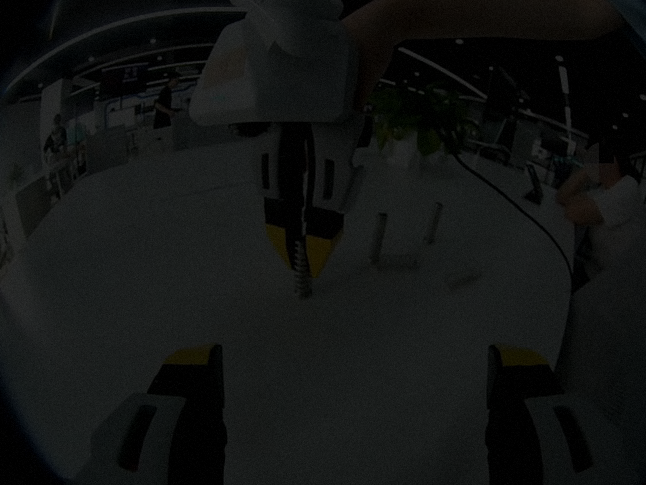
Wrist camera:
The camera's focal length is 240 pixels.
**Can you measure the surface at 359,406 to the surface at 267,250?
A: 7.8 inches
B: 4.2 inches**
A

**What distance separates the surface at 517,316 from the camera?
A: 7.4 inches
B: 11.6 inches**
A

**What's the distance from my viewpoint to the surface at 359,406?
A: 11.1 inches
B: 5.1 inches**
B

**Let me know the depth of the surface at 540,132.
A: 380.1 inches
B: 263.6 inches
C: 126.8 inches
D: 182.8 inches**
C

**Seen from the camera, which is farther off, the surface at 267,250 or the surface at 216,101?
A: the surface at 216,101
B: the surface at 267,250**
B

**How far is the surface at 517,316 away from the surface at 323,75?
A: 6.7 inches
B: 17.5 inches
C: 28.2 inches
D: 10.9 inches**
D

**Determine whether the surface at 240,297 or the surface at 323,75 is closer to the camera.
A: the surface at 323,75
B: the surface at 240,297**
A

